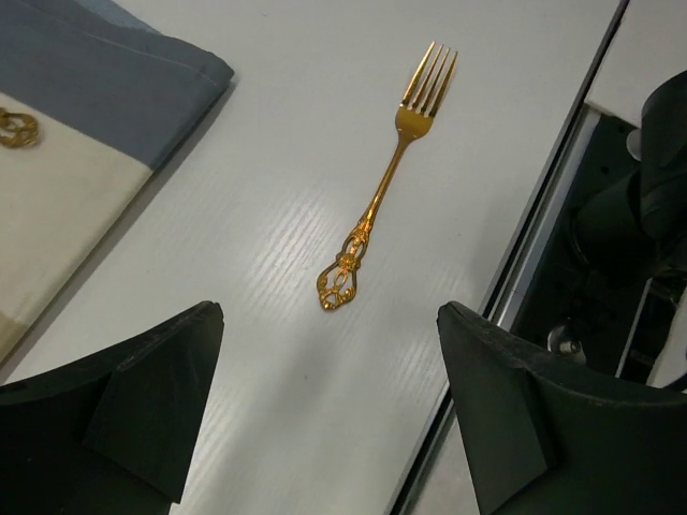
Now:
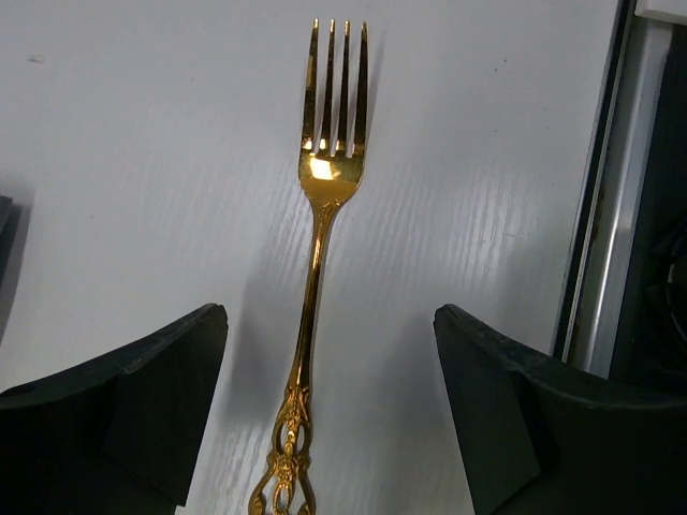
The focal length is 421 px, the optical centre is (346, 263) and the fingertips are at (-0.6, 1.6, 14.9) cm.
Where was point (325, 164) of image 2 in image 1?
[413, 115]
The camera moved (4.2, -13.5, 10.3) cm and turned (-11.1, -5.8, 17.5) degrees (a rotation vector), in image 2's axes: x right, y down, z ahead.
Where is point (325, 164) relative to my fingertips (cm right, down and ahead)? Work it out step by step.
In image 1: (413, 115)
Lens distortion: small
With the camera's turn undone = (413, 115) rotated by (11.1, 5.8, -17.5) degrees = (399, -10)
Disparity in y = -10 - 164 = -174 px
Pixels from centre = -10 - 263 = -273 px
Depth = (focal length * move down - pixels from centre * move ahead) / disparity = (421 * (-13.5) - (-273) * 10.3) / (-174) = (-5683.5 - (-2811.9)) / (-174) = -2871.6 / (-174) = 16.5 cm
Right of the camera = (x - centre x) * depth / focal length = (325 - 346) * 16.5 / 421 = -0.8 cm
Down from the camera = (y - centre y) * depth / focal length = (164 - 263) * 16.5 / 421 = -3.9 cm
Offset = (right, down, depth) - fingertips = (-0.8, -3.9, 16.5) - (-0.6, 1.6, 14.9) = (-0.2, -5.5, 1.6) cm
If I closed now, would that point be between the fingertips? no
